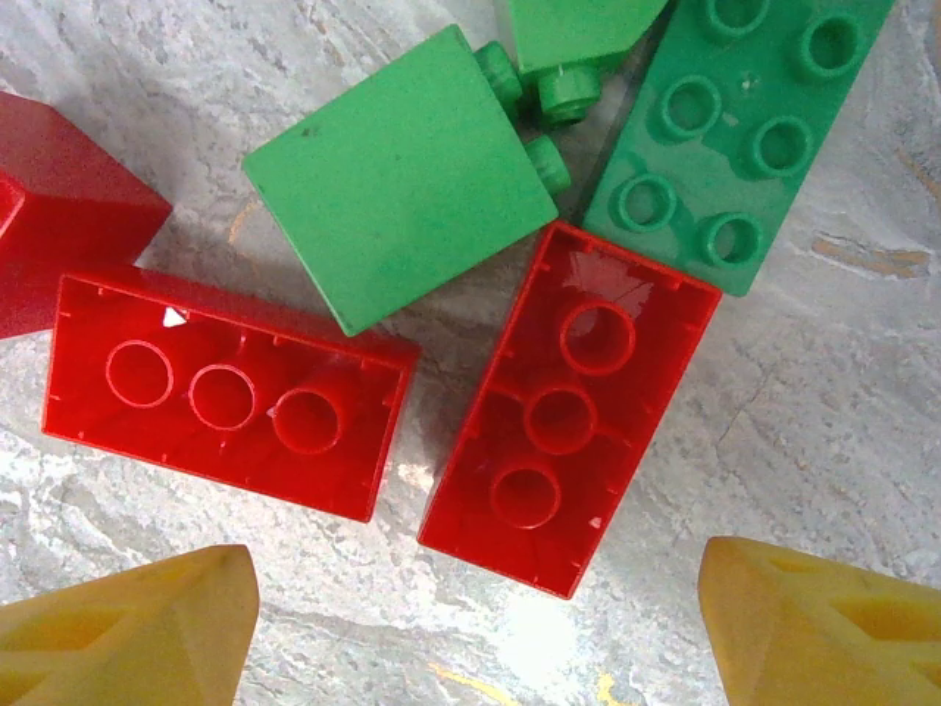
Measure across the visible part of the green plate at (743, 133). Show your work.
Actual span ≈ 3.1 cm
Opposite edges: (646, 74), (818, 150)
Apparent span = √((818 − 646)² + (150 − 74)²) = 188 px
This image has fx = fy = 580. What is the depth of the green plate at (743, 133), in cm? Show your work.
Distance = focal length × actual span ÷ apparent span = 580 × 3.1 ÷ 188 = 9.6 cm
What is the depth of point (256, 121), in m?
0.115
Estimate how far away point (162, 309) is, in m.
0.116
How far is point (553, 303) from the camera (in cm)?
10.5
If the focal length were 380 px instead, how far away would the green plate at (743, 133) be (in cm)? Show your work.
Distance = focal length × actual span ÷ apparent span = 380 × 3.1 ÷ 188 = 6.3 cm
